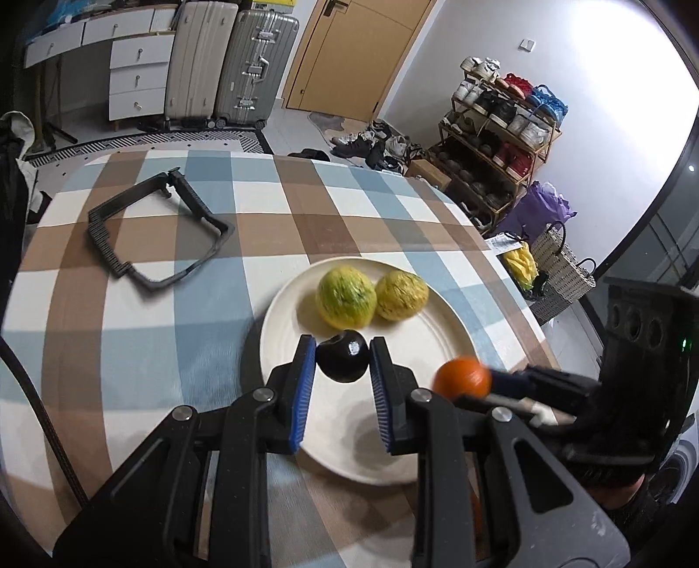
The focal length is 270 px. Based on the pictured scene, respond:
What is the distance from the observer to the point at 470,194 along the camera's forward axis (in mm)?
1722

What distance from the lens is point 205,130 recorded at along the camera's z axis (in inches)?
54.84

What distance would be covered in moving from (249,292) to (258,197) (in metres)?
0.168

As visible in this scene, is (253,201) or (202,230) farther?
(253,201)

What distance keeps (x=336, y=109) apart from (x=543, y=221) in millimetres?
2367

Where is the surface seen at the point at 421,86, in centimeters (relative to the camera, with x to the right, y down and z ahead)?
(85.3, -204.6, 230.7)

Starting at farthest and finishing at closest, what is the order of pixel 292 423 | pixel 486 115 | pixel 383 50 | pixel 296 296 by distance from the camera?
pixel 383 50, pixel 486 115, pixel 296 296, pixel 292 423

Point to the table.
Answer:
(131,332)

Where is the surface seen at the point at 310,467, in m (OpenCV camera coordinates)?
(-0.027, 0.159, 0.180)

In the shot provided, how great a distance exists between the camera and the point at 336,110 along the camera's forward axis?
8.505 feet

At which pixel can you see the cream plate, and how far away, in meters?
(441, 345), 0.307 meters

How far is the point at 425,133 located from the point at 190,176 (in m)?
2.655

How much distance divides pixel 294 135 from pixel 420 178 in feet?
3.293

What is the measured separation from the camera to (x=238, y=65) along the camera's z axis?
3.814ft

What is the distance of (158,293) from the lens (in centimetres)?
22.3

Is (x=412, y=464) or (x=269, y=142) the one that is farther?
(x=269, y=142)

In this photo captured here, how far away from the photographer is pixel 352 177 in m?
0.513

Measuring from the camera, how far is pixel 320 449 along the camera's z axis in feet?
0.597

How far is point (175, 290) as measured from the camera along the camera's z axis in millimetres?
233

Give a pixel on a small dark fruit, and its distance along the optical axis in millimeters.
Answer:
[342,361], 121 millimeters
